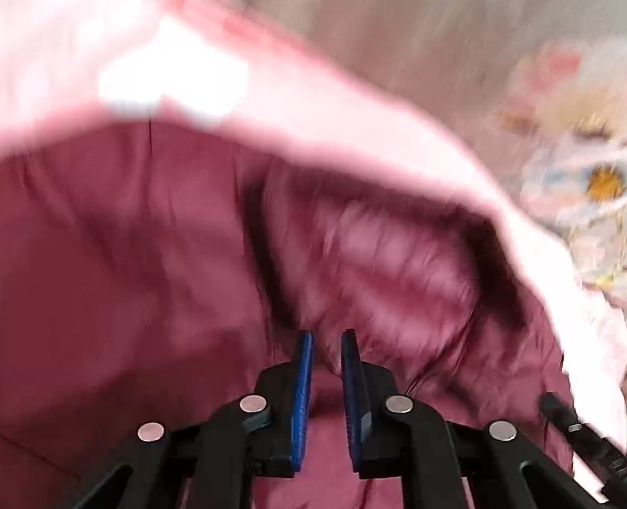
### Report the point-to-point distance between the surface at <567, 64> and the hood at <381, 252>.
approximately 9.7 inches

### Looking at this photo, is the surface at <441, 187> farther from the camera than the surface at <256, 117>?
yes

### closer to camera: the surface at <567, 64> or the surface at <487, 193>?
the surface at <567, 64>

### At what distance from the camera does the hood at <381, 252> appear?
approximately 8.7 inches

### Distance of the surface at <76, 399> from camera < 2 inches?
no

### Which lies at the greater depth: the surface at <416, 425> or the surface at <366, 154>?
the surface at <366, 154>

